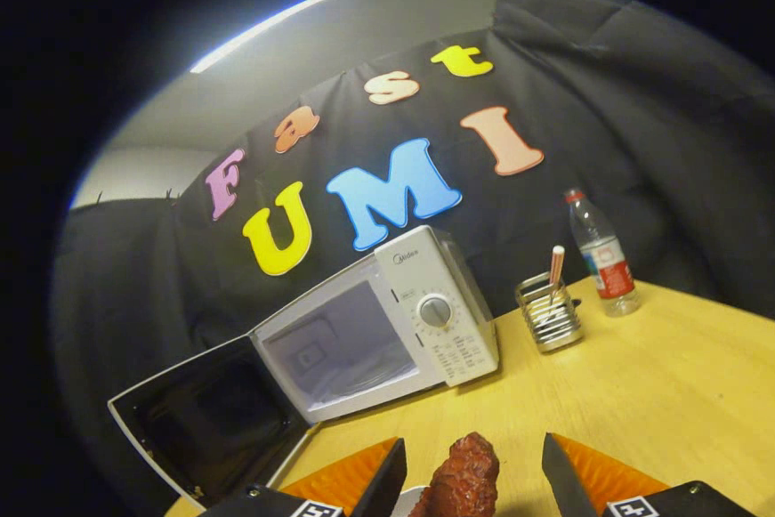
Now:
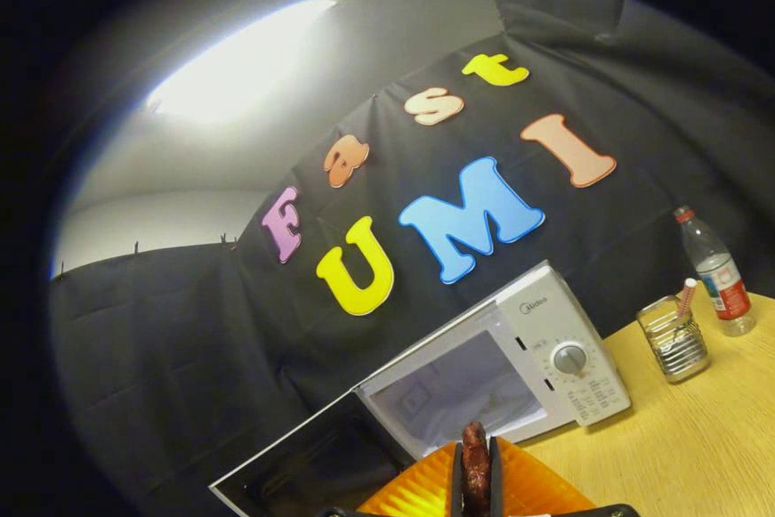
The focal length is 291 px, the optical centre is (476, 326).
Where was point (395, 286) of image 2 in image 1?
[310, 250]
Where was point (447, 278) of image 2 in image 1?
[359, 245]
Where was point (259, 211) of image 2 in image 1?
[206, 169]
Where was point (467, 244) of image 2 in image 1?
[384, 215]
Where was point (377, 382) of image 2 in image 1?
[269, 327]
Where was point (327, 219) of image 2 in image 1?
[264, 181]
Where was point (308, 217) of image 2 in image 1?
[247, 178]
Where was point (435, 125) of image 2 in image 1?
[385, 104]
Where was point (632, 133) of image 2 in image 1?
[568, 132]
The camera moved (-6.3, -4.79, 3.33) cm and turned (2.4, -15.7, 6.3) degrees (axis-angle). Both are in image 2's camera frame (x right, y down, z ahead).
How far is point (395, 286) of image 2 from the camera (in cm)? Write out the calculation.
Same point in image 1: (310, 250)
Lens distortion: too large to triangulate
Depth by eye: about 87.4 cm
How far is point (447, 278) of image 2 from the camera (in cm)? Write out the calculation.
Same point in image 1: (359, 245)
Lens distortion: too large to triangulate
Depth by eye: about 81.9 cm
